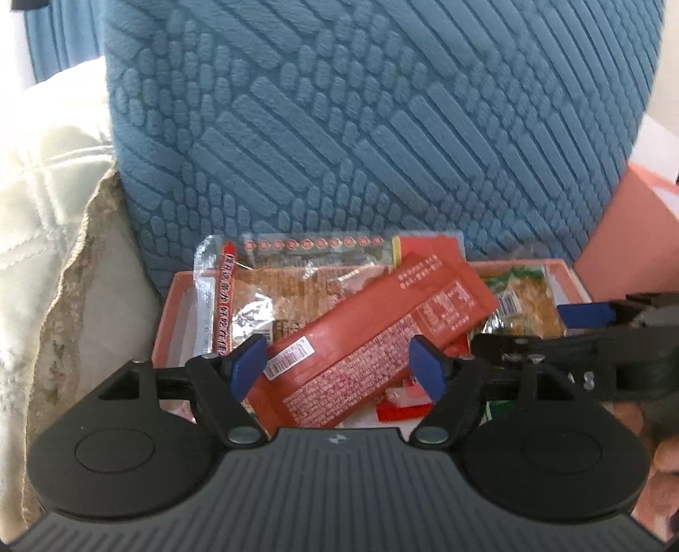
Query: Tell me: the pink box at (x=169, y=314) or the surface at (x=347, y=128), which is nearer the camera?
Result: Should be the surface at (x=347, y=128).
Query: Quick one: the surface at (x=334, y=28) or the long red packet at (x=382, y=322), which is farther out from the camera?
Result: I think the long red packet at (x=382, y=322).
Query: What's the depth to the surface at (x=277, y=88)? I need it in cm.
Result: 13.7 cm from the camera.
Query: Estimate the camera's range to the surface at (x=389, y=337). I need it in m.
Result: Its depth is about 0.164 m.
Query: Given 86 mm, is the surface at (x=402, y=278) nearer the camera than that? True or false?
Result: false
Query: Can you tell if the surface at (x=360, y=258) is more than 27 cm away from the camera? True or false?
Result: false
